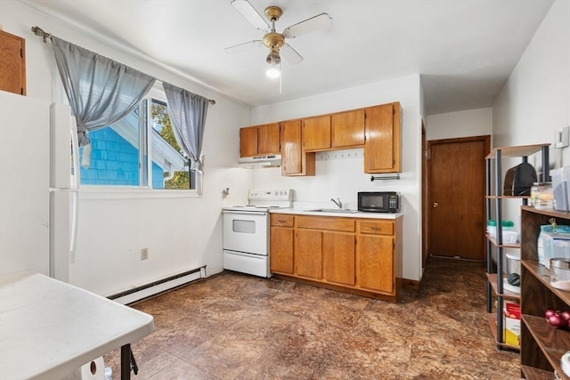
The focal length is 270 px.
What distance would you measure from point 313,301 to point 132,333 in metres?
2.41

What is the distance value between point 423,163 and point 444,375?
273 centimetres

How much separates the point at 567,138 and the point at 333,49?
6.37ft

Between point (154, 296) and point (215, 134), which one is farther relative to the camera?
point (215, 134)

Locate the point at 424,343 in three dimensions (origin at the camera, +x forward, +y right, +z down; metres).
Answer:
(2.07, 1.06, 1.17)

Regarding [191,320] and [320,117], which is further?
[320,117]

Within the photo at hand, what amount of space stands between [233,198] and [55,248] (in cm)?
281

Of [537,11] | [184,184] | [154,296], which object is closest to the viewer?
[537,11]

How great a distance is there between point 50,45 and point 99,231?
160 centimetres

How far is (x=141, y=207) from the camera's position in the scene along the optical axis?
9.43 feet

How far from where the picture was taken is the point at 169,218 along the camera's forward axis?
10.4ft

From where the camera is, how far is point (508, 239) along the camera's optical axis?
2062 mm

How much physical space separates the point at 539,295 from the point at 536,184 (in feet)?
2.20

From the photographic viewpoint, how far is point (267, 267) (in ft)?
11.7

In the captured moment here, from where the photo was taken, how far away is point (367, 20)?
2.20m

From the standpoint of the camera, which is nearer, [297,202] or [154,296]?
[154,296]

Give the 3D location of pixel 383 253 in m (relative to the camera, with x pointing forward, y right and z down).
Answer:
(2.81, 1.02, 0.65)

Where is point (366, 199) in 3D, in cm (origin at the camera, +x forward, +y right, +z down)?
(330, 99, 12)

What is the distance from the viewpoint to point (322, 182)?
3.87 m

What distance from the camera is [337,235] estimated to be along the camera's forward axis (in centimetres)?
309

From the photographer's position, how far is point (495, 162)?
2.04 metres

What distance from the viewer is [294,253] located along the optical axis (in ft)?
11.2

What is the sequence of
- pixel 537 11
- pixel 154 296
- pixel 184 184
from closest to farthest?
pixel 537 11
pixel 154 296
pixel 184 184
